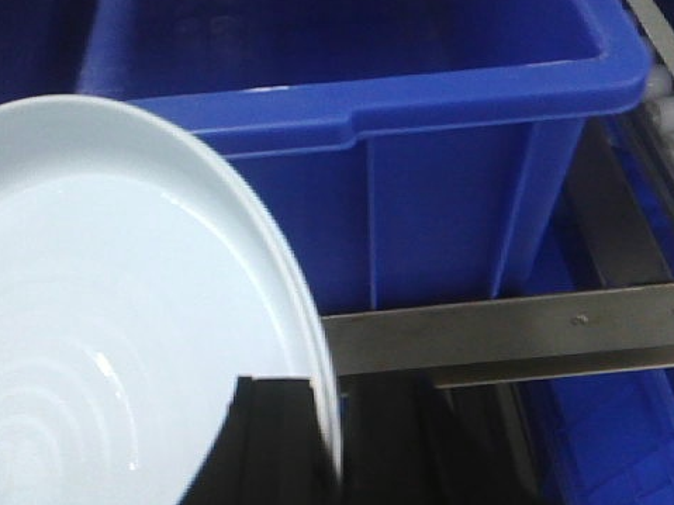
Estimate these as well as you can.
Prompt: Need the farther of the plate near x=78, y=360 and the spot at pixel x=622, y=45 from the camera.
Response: The spot at pixel x=622, y=45.

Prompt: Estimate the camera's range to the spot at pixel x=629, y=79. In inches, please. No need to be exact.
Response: 10 in.

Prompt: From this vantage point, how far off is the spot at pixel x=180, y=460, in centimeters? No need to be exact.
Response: 14 cm.

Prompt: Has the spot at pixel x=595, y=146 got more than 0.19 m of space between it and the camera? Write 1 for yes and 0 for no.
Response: 1

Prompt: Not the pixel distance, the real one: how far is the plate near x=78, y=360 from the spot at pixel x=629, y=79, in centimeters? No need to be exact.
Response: 21 cm.

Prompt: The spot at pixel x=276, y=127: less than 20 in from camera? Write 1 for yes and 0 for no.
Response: 1

